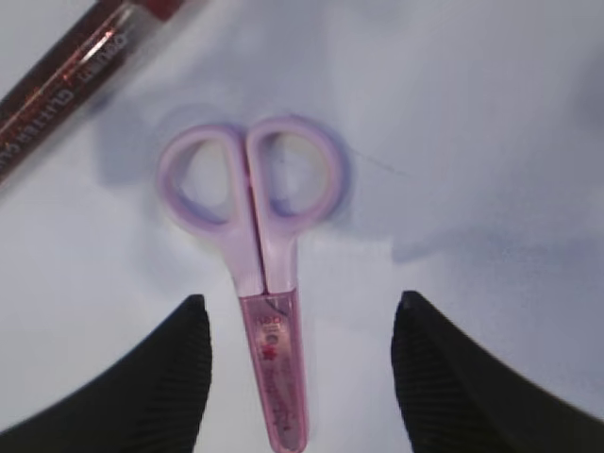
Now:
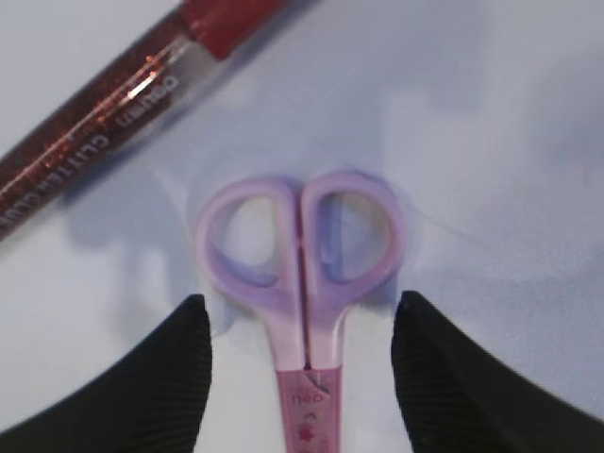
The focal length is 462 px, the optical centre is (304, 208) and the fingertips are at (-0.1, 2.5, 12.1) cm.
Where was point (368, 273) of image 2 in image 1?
[312, 207]
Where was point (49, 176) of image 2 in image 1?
[26, 128]
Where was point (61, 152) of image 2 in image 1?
[34, 106]
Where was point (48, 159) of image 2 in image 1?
[23, 113]
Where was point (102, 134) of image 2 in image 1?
[67, 89]
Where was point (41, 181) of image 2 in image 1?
[19, 133]
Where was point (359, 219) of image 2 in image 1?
[299, 158]
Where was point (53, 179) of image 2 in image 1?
[29, 131]
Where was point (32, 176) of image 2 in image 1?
[12, 129]
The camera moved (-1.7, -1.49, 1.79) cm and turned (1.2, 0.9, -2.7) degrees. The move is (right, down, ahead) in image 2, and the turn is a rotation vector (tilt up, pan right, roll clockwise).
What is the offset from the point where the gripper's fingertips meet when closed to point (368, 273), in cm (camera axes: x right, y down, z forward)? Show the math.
Match in image 1: (312, 207)
Lens distortion: small
With the camera's turn undone = (312, 207) rotated by (-1.2, -0.9, 2.7) degrees = (305, 217)
Parallax in x = 305 − 368 = -63 px
Pixels from centre = 305 − 304 = 1 px
Depth = (focal length × move right − pixels from centre × move ahead) ÷ parallax = (462 × (-1.7) − 1 × 1.79) ÷ (-63) = (-785.4 − 1.79) ÷ (-63) = -787.19 ÷ (-63) = 12.5 cm
Right of the camera = (x − centre x) × depth ÷ focal length = (368 − 304) × 12.5 ÷ 462 = 1.7 cm
Down from the camera = (y − centre y) × depth ÷ focal length = (273 − 208) × 12.5 ÷ 462 = 1.8 cm
Offset = (right, down, depth) − fingertips = (1.7, 1.8, 12.5) − (-0.1, 2.5, 12.1) = (1.8, -0.7, 0.4) cm
Would the fingertips close on that exact spot? maybe
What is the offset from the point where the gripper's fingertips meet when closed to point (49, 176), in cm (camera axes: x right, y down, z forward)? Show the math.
Match in image 1: (26, 128)
Lens distortion: small
With the camera's turn undone = (26, 128) rotated by (-1.2, -0.9, 2.7) degrees = (21, 124)
Parallax in y = 124 − 176 = -52 px
Pixels from centre = 124 − 208 = -84 px
Depth = (focal length × move down − pixels from centre × move ahead) ÷ parallax = (462 × (-1.49) − (-84) × 1.79) ÷ (-52) = (-688.38 − (-150.36)) ÷ (-52) = -538.02 ÷ (-52) = 10.3 cm
Right of the camera = (x − centre x) × depth ÷ focal length = (49 − 304) × 10.3 ÷ 462 = -5.7 cm
Down from the camera = (y − centre y) × depth ÷ focal length = (176 − 208) × 10.3 ÷ 462 = -0.7 cm
Offset = (right, down, depth) − fingertips = (-5.7, -0.7, 10.3) − (-0.1, 2.5, 12.1) = (-5.6, -3.2, -1.8) cm
Would the fingertips close on that exact spot? no
